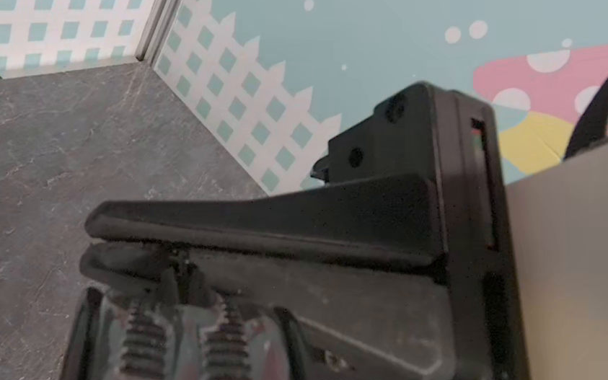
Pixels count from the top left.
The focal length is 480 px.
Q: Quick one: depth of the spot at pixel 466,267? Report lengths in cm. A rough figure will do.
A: The spot at pixel 466,267 sits about 12 centimeters away.
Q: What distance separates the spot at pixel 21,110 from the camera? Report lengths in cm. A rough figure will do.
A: I'd estimate 60 centimeters.
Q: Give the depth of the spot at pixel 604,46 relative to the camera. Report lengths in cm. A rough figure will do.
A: 62 centimeters.
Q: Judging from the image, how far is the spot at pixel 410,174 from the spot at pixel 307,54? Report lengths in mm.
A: It comes to 672 millimeters.
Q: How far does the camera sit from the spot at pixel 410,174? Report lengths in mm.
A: About 124 millimeters.
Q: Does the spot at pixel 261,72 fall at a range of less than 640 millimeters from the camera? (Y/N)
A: N
